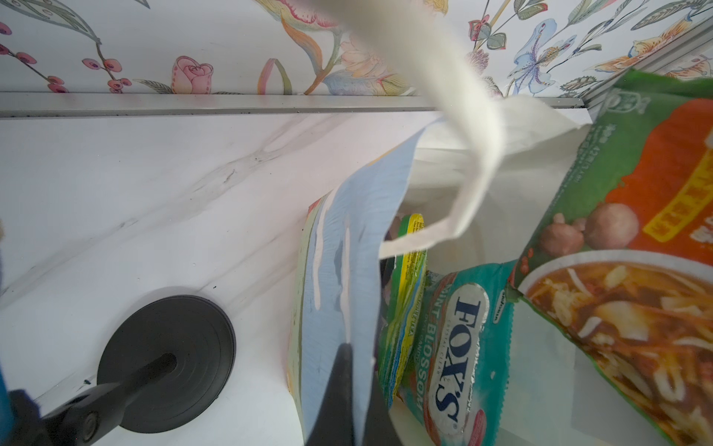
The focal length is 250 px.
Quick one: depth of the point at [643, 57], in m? The depth is 0.57 meters.
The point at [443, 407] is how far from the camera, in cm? 16 centimeters or so.
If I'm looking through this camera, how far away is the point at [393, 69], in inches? 16 inches, roughly.
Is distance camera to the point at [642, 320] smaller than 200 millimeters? yep
